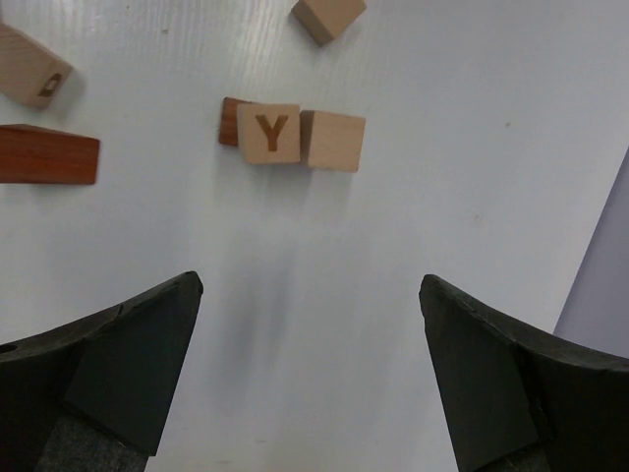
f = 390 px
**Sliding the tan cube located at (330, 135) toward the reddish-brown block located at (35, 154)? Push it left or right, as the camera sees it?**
Left

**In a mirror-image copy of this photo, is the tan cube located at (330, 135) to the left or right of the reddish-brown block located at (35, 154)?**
Left

